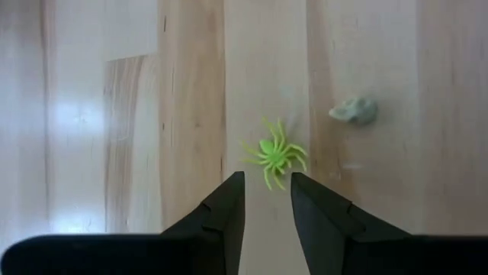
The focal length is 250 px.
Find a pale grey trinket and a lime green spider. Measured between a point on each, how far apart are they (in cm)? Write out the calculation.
Pale grey trinket: at (354, 112), depth ≈ 10.6 cm
Lime green spider: at (273, 153), depth ≈ 12.3 cm
Difference across the image ≈ 3.8 cm
Depth difference = 12.3 − 10.6 = 1.7 cm
Distance = √(difference across the image² + depth difference²) = √(3.8² + 1.7²) = 4.2 cm
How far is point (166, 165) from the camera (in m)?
0.14
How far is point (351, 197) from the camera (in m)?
0.11
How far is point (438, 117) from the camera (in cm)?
10.1
